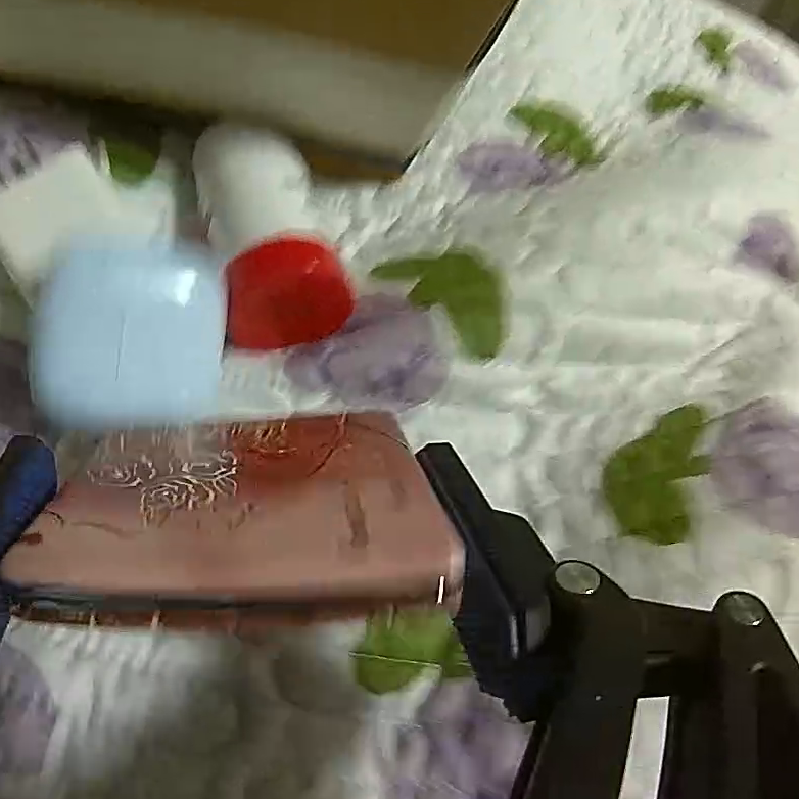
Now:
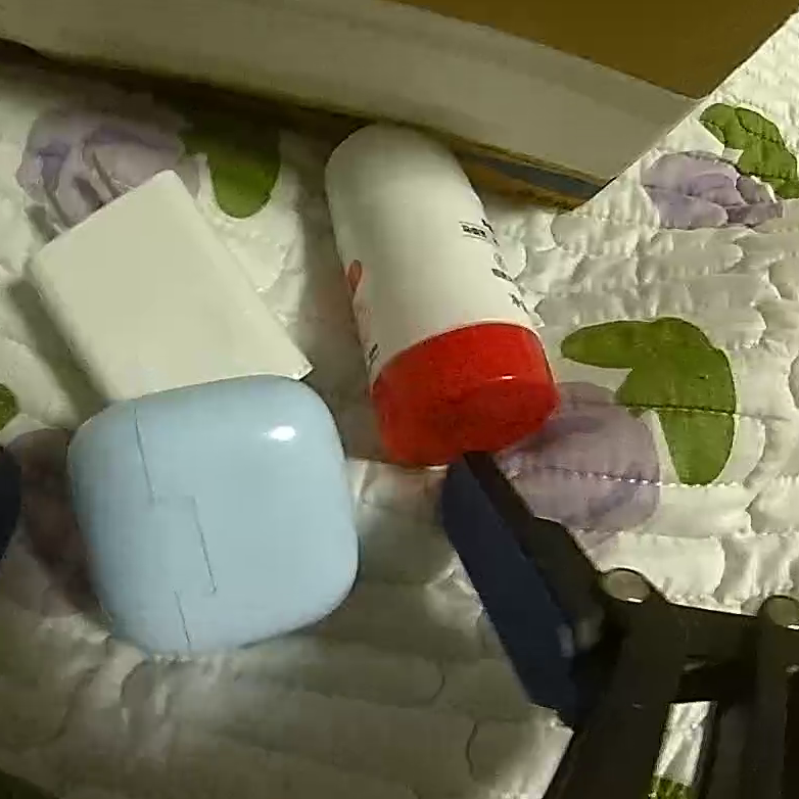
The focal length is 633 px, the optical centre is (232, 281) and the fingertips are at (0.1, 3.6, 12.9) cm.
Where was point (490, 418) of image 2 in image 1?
[304, 312]
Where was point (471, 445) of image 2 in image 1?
[293, 334]
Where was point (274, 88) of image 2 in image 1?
[154, 94]
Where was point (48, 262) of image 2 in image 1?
out of view
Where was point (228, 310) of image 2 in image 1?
[116, 236]
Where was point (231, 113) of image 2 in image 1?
[124, 119]
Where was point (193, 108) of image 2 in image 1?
[95, 114]
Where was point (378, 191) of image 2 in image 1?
[227, 162]
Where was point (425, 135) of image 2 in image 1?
[270, 127]
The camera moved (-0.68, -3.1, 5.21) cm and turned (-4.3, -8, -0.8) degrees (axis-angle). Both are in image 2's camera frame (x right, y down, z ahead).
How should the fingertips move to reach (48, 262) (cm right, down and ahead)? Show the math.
Same point in image 1: out of view, so can't triangulate
Depth by eye ≈ 12.7 cm
Right of the camera = (x - centre x) × depth / focal length = (48 - 232) × 12.7 / 633 = -3.7 cm
Down from the camera = (y - centre y) × depth / focal length = (262 - 281) × 12.7 / 633 = -0.4 cm
From the fingertips = (right, down, depth) - fingertips = (-3.7, -0.4, 12.7) - (0.1, 3.6, 12.9) = (-3.8, -4.0, -0.2) cm
Is that point where the fingertips would close? no
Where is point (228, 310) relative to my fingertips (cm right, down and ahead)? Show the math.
Same point in image 1: (116, 236)
Lens distortion: small
Corrected for the turn = (116, 236) rotated by (4.3, 8, 0.8) degrees = (206, 188)
Shift in y = 188 - 310 = -122 px
Pixels from centre = 188 - 281 = -93 px
Depth = (focal length × move down - pixels from centre × move ahead) / shift = (633 × (-3.1) - (-93) × 5.21) / (-122) = (-1962.3 - (-484.53)) / (-122) = -1477.77 / (-122) = 12.1 cm
Right of the camera = (x - centre x) × depth / focal length = (228 - 232) × 12.1 / 633 = -0.1 cm
Down from the camera = (y - centre y) × depth / focal length = (310 - 281) × 12.1 / 633 = 0.6 cm
From the fingertips = (right, down, depth) - fingertips = (-0.1, 0.6, 12.1) - (0.1, 3.6, 12.9) = (-0.2, -3.0, -0.8) cm
Is that point where the fingertips would close? no
